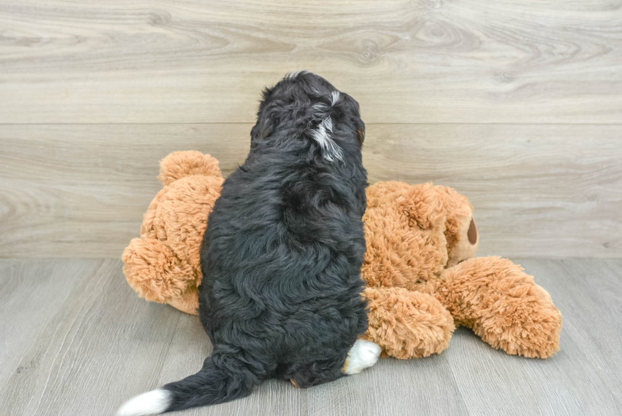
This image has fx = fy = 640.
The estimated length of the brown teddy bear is 43 cm.
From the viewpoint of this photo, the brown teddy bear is 66 cm away.
